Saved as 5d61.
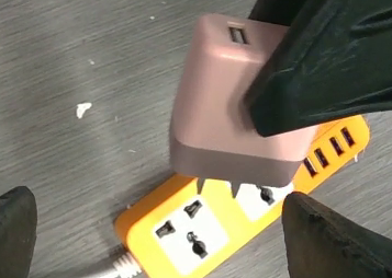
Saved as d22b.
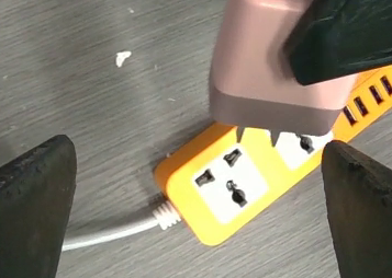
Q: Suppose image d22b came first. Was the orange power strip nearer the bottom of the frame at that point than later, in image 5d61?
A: No.
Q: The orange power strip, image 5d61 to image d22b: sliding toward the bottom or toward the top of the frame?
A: Toward the top.
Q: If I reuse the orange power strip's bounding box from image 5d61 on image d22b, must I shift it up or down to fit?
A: Up.
